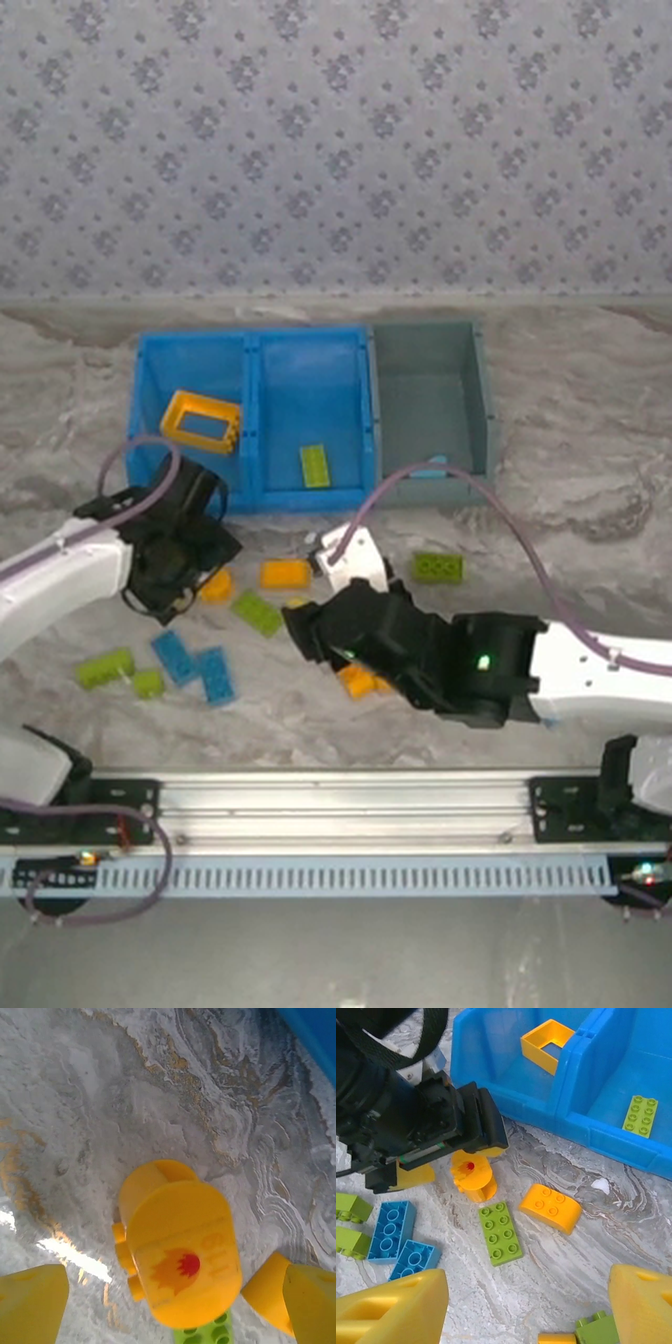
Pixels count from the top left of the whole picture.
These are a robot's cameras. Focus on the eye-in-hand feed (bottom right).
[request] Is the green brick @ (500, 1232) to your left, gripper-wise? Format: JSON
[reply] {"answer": true}
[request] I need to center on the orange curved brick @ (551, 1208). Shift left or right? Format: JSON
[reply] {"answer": "right"}
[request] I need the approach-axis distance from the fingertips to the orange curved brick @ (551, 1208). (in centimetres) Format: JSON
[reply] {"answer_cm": 16.8}
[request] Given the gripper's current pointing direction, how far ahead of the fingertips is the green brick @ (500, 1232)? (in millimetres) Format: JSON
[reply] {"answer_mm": 161}
